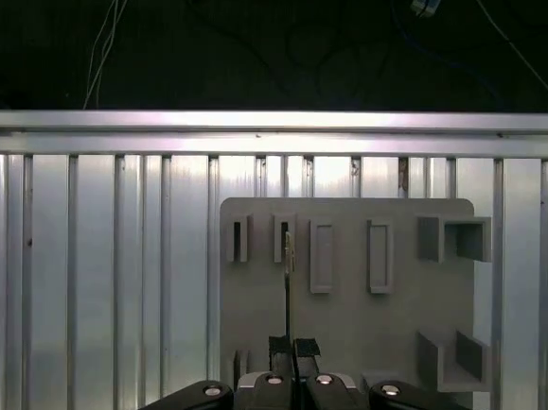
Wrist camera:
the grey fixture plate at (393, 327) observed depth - 12.0 inches
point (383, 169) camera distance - 12.4 inches
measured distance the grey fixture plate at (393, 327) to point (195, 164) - 8.3 inches
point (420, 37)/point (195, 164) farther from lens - point (420, 37)
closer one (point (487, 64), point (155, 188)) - point (155, 188)
